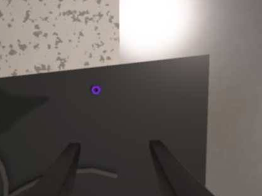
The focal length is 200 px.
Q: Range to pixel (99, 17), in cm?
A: Somewhere near 23.0 cm.
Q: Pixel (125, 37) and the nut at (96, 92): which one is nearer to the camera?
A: The nut at (96, 92) is closer.
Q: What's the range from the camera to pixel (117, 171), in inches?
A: The depth is 12.2 in.
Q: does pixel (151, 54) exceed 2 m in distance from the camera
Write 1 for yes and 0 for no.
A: 0
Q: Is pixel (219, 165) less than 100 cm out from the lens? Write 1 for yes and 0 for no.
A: 0
